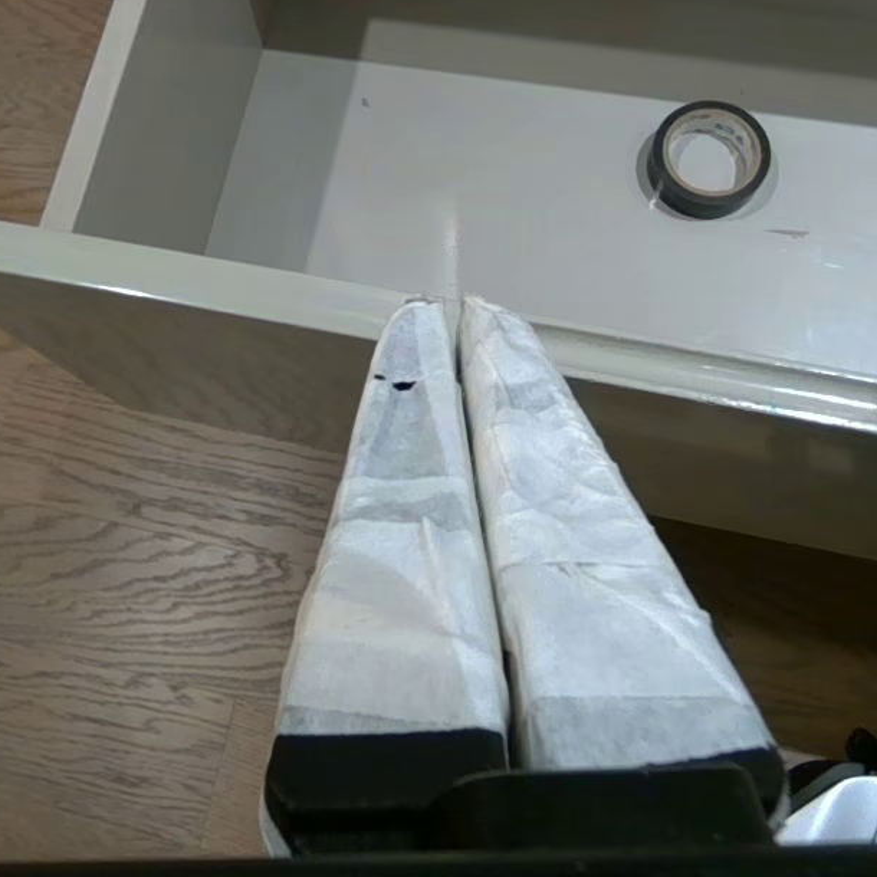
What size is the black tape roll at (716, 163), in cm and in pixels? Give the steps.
Real size ~ 6.3 cm
Edges: (656, 133), (759, 185)
Size in the image = sqrt((759 - 656)**2 + (185 - 133)**2) = 115 px
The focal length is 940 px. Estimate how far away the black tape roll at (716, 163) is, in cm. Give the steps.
Distance from the camera = focal length * real size / size in the image = 940 * 6.3 / 115 = 51.5 cm
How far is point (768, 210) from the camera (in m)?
0.520
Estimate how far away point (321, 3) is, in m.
0.585
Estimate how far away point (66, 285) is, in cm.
32.9
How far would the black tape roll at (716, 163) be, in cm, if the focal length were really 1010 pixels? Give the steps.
Distance from the camera = focal length * real size / size in the image = 1010 * 6.3 / 115 = 55.3 cm
